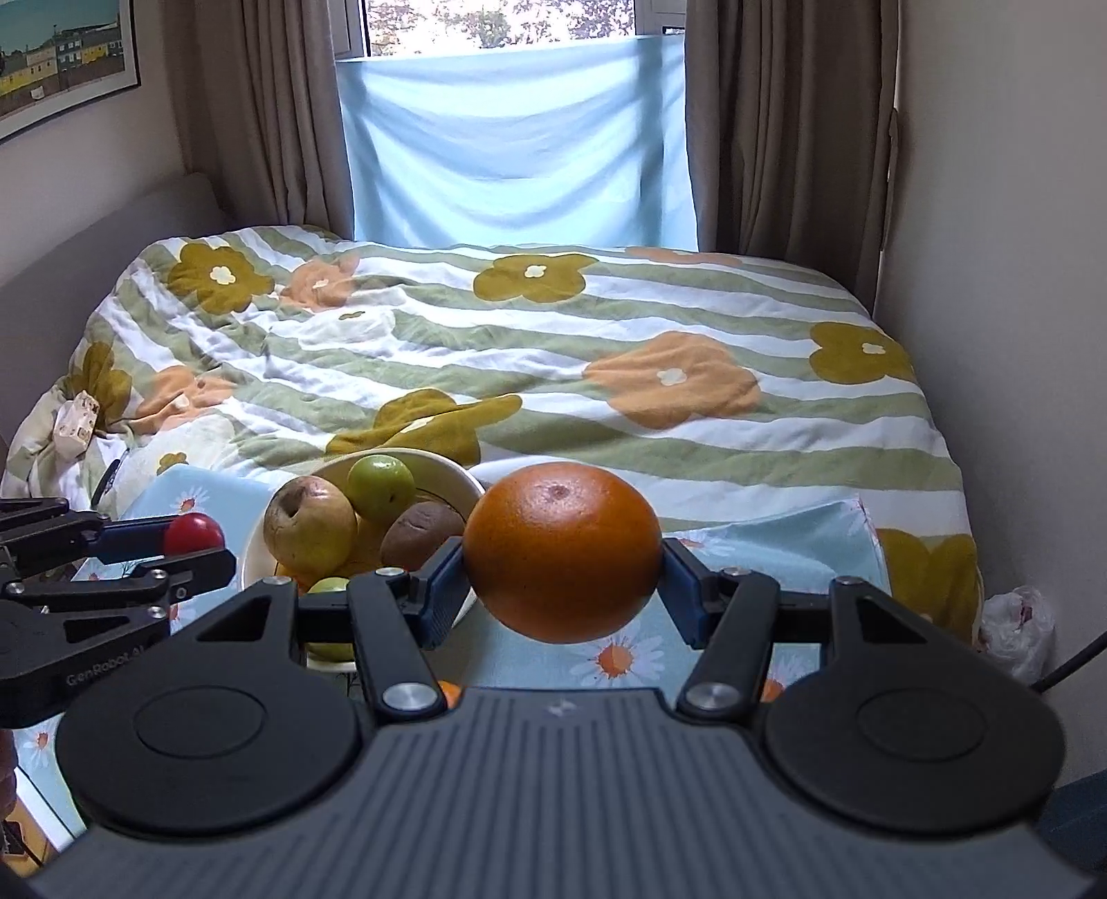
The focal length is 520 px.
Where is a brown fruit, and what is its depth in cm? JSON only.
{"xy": [562, 544], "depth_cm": 11.7}
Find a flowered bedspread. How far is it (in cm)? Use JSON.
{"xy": [739, 388], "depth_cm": 79.2}
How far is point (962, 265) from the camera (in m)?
0.759
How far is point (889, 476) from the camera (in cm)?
58.7
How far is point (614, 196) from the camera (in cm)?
145.6
